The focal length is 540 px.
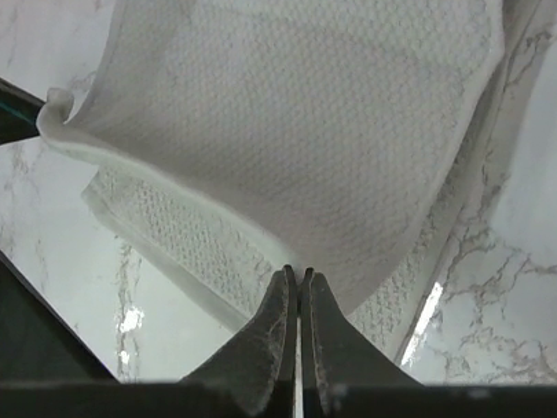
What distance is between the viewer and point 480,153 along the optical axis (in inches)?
7.84

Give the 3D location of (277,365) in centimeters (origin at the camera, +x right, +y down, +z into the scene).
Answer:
(0.0, 2.5, 8.5)

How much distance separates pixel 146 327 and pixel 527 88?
0.24 metres

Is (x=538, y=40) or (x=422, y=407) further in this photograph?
(x=538, y=40)

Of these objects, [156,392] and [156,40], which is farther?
[156,40]

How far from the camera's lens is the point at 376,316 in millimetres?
224

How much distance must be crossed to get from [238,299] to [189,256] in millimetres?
43

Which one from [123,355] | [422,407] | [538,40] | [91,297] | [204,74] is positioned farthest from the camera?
[91,297]

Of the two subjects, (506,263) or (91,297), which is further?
(91,297)

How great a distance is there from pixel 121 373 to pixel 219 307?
96 millimetres

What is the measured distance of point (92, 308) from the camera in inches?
13.96

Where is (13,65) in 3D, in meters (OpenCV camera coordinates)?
(-0.214, -0.116, 0.444)

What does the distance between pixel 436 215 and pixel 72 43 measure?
30.0 cm

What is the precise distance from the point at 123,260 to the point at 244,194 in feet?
0.39

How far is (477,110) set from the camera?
20.0 centimetres

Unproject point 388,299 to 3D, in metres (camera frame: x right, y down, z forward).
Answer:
(0.046, 0.037, 0.220)

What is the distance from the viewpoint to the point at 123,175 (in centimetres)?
33.6

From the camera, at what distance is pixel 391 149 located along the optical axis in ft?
0.71

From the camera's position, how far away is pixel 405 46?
0.21m

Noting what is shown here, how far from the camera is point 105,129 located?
312 millimetres

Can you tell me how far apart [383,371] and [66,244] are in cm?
33.8

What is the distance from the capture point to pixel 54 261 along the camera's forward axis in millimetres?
387

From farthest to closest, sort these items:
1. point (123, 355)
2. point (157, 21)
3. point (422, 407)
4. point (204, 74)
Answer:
point (123, 355)
point (157, 21)
point (204, 74)
point (422, 407)
